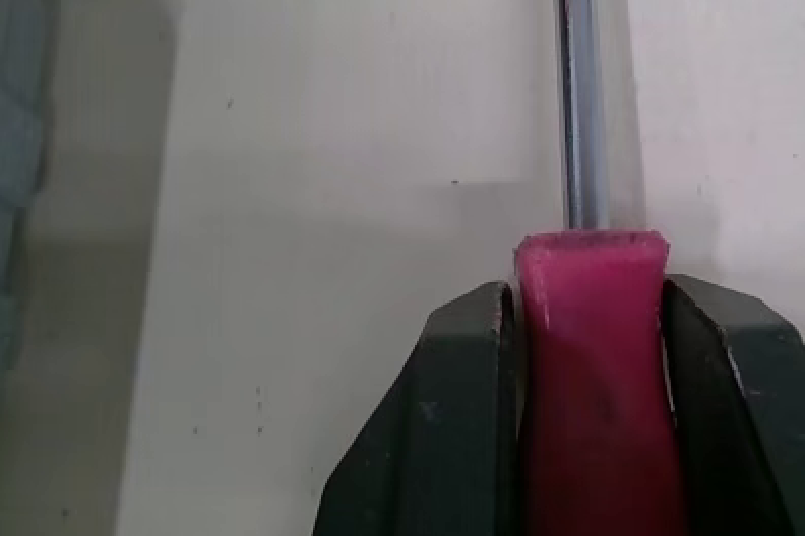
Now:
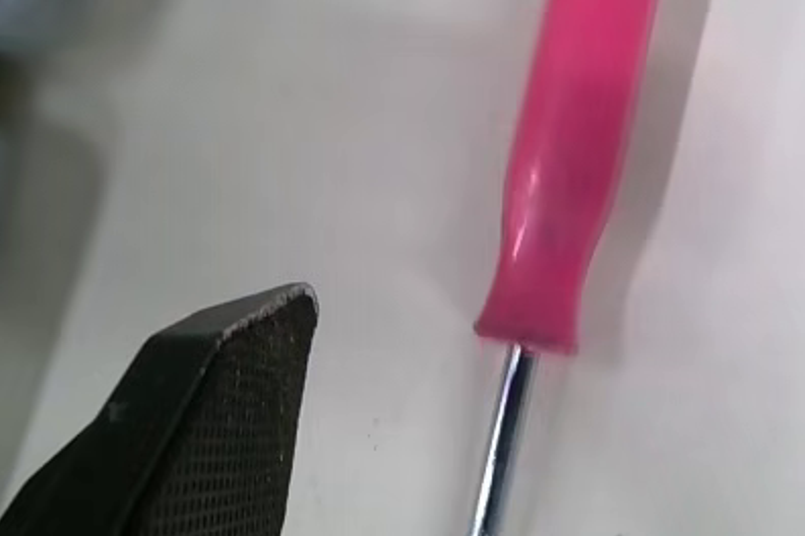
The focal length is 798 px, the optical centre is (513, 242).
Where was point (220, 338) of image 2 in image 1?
on the gripper
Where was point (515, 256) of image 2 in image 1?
moved
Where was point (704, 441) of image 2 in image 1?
out of view
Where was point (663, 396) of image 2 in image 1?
out of view
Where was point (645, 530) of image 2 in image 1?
out of view
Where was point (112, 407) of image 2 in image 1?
on the gripper
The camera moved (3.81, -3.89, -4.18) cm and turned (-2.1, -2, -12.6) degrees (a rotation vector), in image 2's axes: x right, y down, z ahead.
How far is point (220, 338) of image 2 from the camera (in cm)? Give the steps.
In image 1: it moves with the camera, so can't triangulate
Depth by eye ≈ 7.3 cm
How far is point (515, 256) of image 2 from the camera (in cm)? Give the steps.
In image 1: it moved, so can't triangulate
Depth by eye ≈ 13.8 cm
